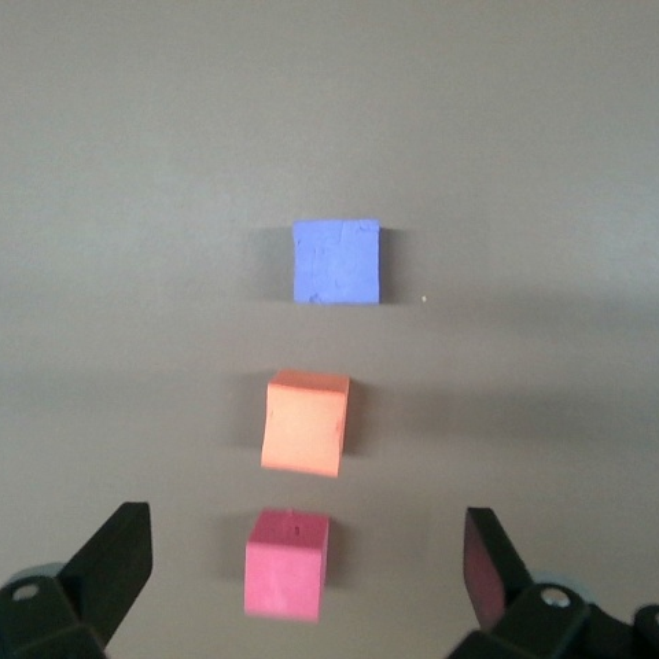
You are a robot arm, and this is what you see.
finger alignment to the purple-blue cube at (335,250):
Right: 1 centimeter, up: 10 centimeters
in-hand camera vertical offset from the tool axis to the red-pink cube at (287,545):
Down: 12 centimeters
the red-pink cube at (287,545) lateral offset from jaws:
Left: 3 centimeters
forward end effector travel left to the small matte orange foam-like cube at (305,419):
23 centimeters
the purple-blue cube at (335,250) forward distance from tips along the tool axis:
22 centimeters
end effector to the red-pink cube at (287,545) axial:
24 centimeters
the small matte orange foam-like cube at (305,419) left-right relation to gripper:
Left
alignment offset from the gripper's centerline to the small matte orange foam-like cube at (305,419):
Left: 2 centimeters, down: 2 centimeters
